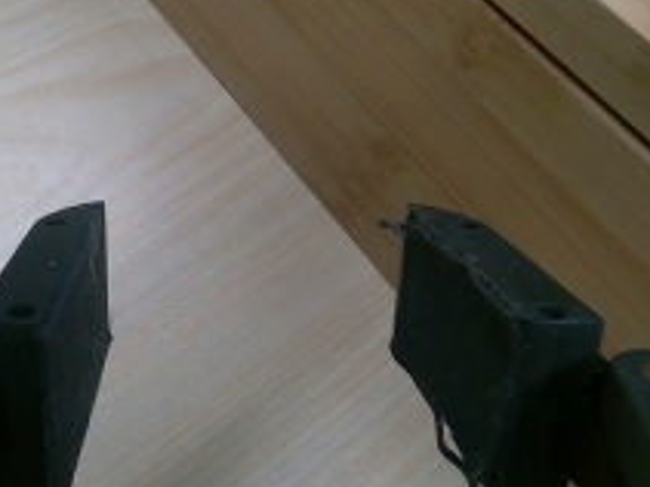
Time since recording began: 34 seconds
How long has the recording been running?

34 seconds

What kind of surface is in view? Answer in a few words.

Light, wood-grained surfaces

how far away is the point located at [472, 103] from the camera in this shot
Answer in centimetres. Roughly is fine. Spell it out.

twelve centimetres

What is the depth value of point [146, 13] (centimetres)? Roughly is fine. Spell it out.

nineteen centimetres

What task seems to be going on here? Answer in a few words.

Unclear; the gripper holds nothing

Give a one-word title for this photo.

Gripper

